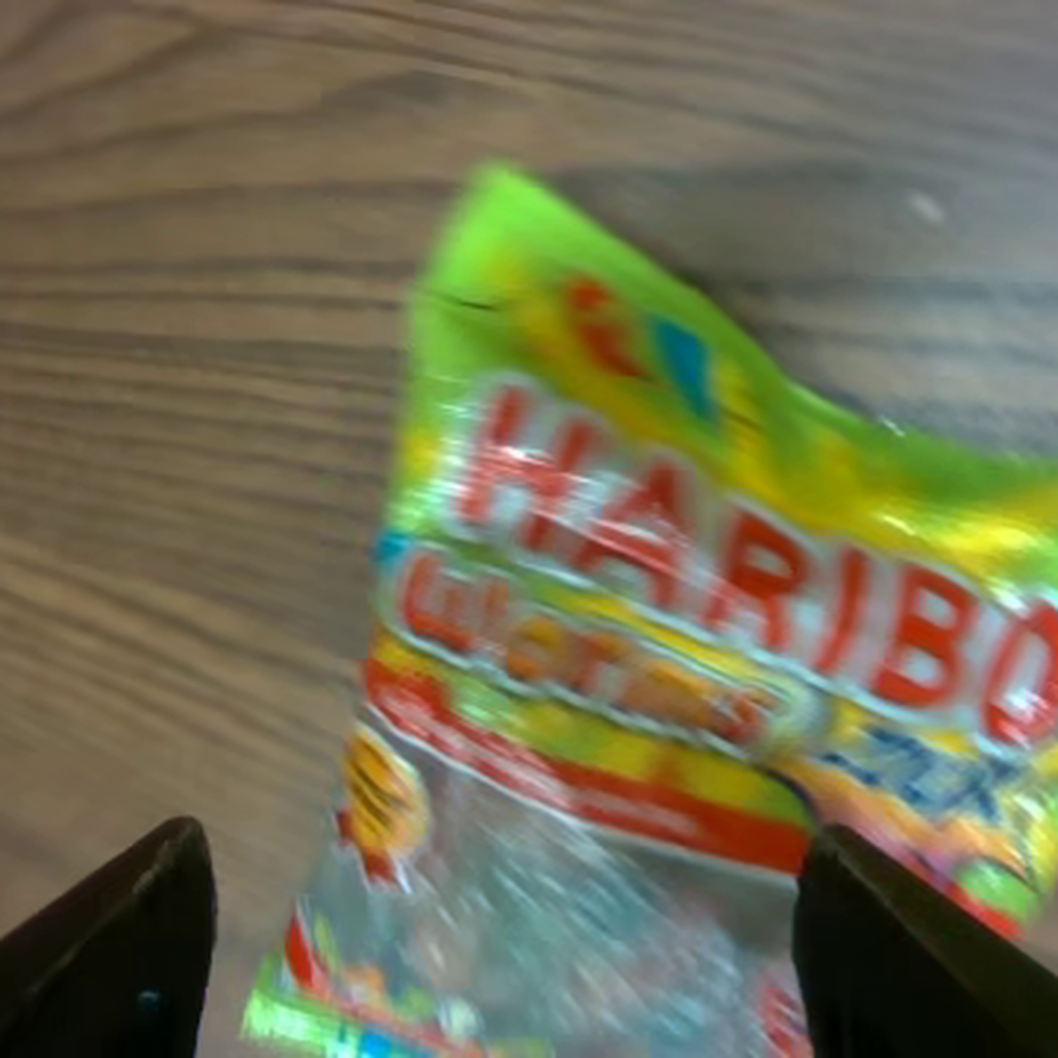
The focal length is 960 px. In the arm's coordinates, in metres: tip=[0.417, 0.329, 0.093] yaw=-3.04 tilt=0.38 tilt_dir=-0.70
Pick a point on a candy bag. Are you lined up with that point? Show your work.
Candy bag: at (759, 618)
Going straight down, the gripper lands at: (602, 683)
Error right in the image ~ 0.023 m
Error up in the image ~ 0.011 m
Image right, in the arm's axes = (cos(yaw), sin(yaw)) = (cos(-3.04), sin(-3.04)) = (-0.995, -0.101)
Image up, in the arm's axes = (-sin(yaw), cos(yaw)) = (0.101, -0.995)
Move = error right * image right + error up * image up = 0.023 * (-0.995, -0.101) + 0.011 * (0.101, -0.995) = (-0.022, -0.013) m
New position = tip + move = (0.417, 0.329) + (-0.022, -0.013) = (0.395, 0.316) m
Length of the move = sqrt((-0.022)**2 + (-0.013)**2) = 0.026 m
Lined up (within 0.02 m)? 0.026 >= 0.02, so no
